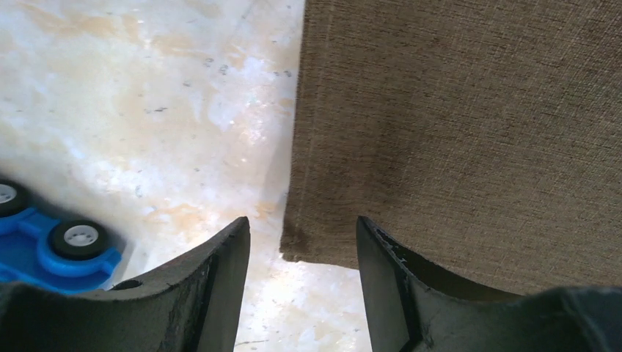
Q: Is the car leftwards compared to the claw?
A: Yep
